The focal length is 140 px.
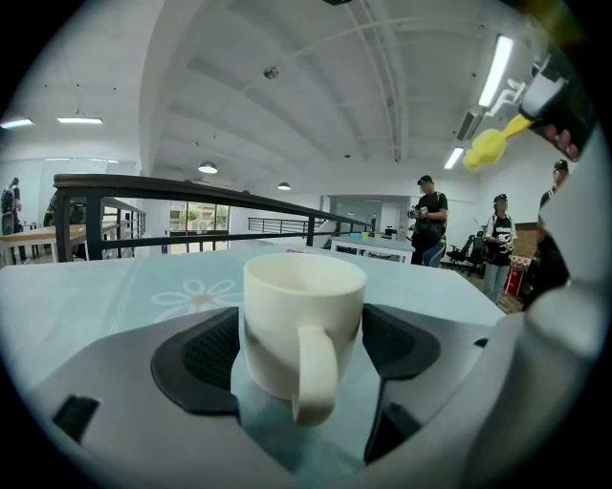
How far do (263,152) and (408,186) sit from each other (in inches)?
211.48

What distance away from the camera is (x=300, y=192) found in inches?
247.66

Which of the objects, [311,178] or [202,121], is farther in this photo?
[311,178]

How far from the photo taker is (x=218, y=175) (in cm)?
560.5

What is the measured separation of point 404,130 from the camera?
2.571m

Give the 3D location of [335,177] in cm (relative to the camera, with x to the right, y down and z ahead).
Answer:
(124.3, -251.9, 550.4)

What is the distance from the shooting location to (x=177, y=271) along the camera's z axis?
10.00 inches

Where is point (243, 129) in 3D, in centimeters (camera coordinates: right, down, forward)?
(-178.6, -322.3, 342.6)

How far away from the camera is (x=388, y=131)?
3.050 meters

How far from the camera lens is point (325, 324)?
0.063m

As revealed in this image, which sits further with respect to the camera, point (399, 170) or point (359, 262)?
point (399, 170)

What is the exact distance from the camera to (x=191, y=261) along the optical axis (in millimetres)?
335

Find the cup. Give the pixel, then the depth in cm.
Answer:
[301,325], 6.2 cm

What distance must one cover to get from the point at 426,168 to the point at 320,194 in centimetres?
416.9

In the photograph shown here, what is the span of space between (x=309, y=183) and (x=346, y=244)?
5.311 meters

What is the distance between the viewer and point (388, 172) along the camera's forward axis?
4.515 metres

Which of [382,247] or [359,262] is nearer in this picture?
[359,262]

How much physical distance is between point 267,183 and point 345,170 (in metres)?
3.863
